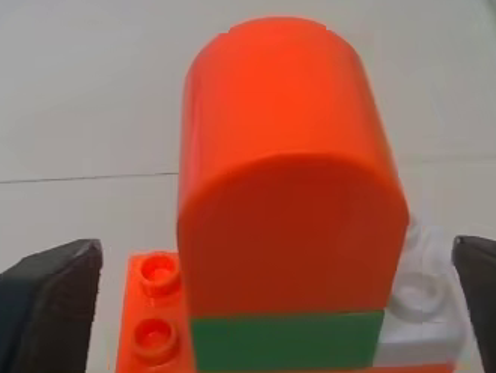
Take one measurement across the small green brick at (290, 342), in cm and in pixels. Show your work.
Physical span ≈ 3.2 cm
Opposite edges: (195, 346), (378, 339)
Span in pixels = sqrt((378 - 195)^2 + (346 - 339)^2) = 183 px
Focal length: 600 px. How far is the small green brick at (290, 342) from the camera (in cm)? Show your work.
Distance from the camera = focal length * physical span / span in pixels = 600 * 3.2 / 183 = 10.5 cm
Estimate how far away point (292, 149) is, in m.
0.07
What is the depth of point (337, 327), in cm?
10.1
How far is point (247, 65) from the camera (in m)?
0.09
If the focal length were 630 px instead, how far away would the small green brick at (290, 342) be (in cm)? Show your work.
Distance from the camera = focal length * physical span / span in pixels = 630 * 3.2 / 183 = 11.0 cm
